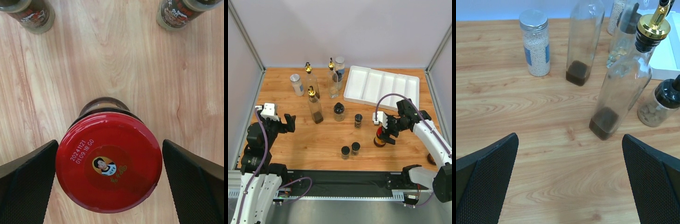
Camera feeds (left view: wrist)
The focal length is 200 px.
Input: What's the straight-line gap from fingertip to the red lid near x=109, y=161? Answer in m. Use a full sentence.
Output: The distance separating the red lid near x=109, y=161 from the fingertips is 0.033 metres.
